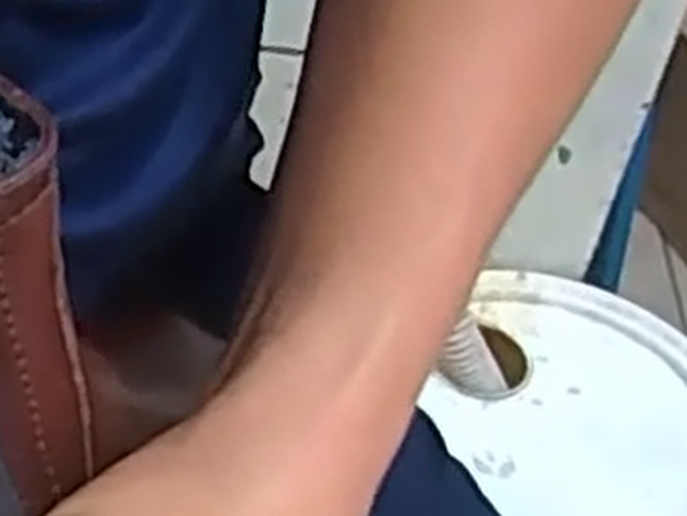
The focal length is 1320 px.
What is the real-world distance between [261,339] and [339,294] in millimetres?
20

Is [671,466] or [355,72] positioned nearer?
[355,72]

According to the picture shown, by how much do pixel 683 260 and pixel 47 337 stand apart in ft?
4.734

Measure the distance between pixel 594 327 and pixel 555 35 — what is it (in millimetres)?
724

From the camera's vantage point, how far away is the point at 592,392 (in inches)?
39.88

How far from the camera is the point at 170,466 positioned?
0.274 meters

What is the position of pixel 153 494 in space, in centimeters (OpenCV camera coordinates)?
(-3.9, 4.9, 26.9)

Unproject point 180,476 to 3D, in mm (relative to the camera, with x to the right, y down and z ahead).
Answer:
(-34, 46, 272)

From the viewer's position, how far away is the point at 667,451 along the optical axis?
3.152 feet

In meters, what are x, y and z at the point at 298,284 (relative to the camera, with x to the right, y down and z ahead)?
(-0.011, 0.006, 0.304)

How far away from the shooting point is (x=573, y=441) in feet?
3.216

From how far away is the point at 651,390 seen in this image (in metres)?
1.003

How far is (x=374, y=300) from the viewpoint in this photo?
0.983 ft

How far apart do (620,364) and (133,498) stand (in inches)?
31.51

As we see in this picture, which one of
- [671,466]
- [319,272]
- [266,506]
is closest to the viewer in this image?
[266,506]

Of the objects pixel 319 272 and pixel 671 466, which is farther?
pixel 671 466

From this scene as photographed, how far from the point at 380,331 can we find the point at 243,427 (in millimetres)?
40

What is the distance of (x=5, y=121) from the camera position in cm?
26.0

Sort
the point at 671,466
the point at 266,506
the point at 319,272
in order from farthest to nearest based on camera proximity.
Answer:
1. the point at 671,466
2. the point at 319,272
3. the point at 266,506

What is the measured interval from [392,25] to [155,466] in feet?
0.407

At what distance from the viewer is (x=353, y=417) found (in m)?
0.288

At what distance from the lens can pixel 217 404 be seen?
0.283 metres
